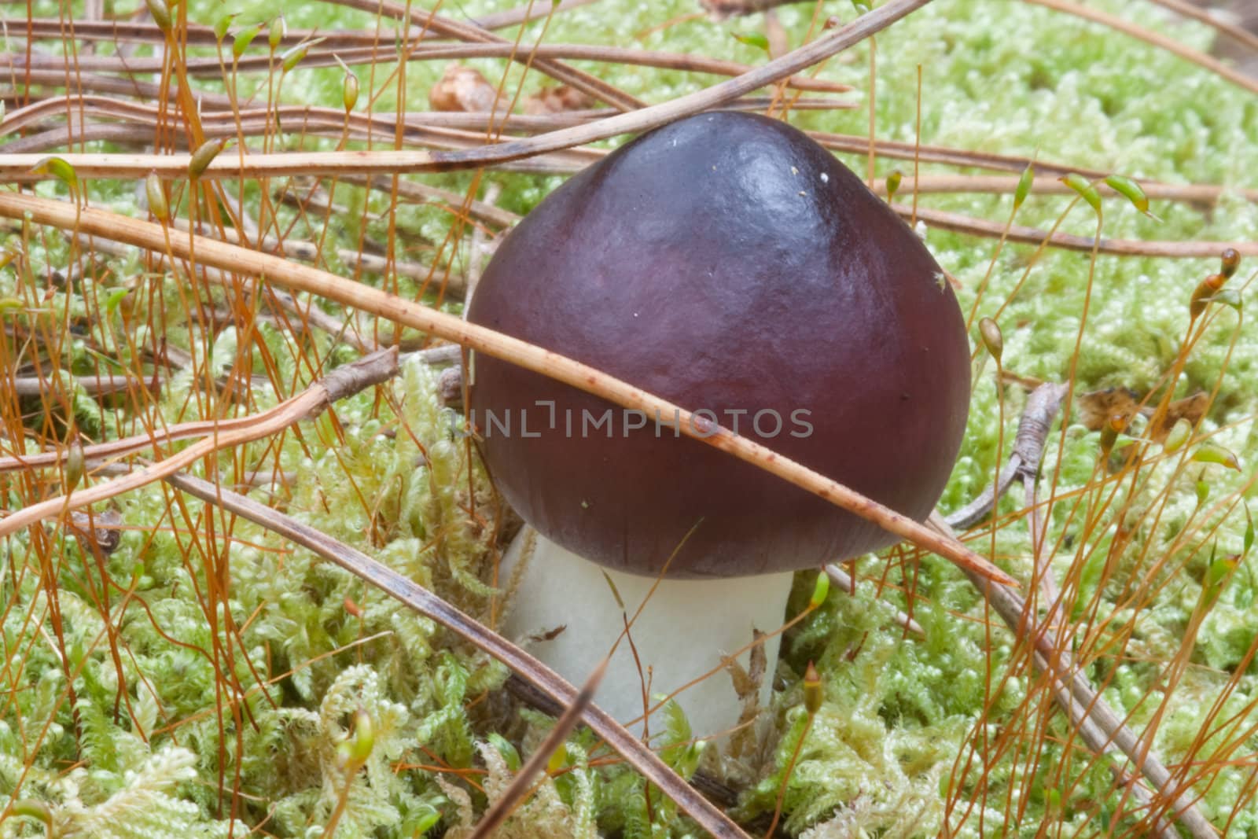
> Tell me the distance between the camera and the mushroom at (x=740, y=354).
roughly 9.8 centimetres
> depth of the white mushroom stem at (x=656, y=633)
roughly 11.4 centimetres
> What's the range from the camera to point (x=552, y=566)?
roughly 11.6 centimetres
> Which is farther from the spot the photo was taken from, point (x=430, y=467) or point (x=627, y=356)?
point (x=430, y=467)
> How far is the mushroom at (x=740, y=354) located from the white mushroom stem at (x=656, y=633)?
roughly 2.4 centimetres
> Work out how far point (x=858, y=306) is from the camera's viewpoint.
roughly 10.0 centimetres
